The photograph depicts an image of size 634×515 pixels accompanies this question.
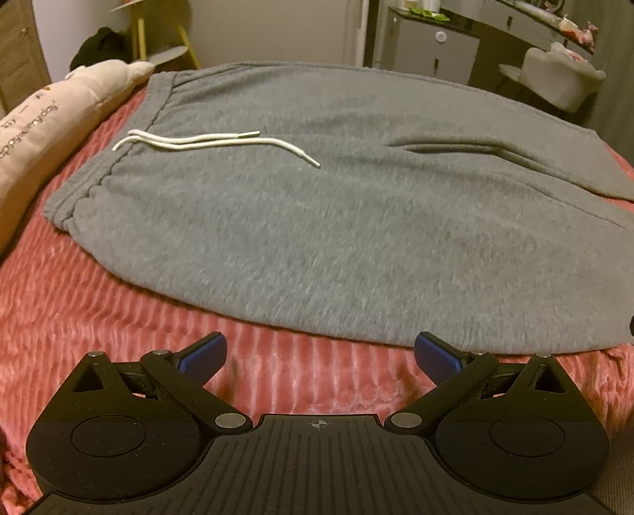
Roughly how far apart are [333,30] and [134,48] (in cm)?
118.5

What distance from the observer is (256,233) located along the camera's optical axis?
226mm

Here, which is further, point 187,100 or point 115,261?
point 187,100

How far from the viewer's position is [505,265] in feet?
0.717

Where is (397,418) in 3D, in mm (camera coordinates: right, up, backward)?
(19, -38, -62)

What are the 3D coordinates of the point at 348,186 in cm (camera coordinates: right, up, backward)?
(2.8, 6.3, -25.9)

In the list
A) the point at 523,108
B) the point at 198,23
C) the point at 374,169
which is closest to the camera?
the point at 374,169

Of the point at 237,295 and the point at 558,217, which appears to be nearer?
the point at 237,295

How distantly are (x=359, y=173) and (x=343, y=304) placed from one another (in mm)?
136

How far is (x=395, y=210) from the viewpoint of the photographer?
0.800ft

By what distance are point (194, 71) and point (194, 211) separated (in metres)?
0.318

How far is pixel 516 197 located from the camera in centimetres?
28.6

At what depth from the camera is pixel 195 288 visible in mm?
198

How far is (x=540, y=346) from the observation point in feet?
0.574

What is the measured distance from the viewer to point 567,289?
0.204 m

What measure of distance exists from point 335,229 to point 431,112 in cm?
27.9

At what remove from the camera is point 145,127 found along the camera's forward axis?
31.8cm

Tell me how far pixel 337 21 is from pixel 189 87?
154.2 cm

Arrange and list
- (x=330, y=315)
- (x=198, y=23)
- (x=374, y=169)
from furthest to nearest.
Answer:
(x=198, y=23) > (x=374, y=169) > (x=330, y=315)

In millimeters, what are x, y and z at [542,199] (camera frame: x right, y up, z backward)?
(278, 74, -286)

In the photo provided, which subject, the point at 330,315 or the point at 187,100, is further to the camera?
the point at 187,100

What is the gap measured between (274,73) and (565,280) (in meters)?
0.479

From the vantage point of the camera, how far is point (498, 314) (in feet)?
0.632
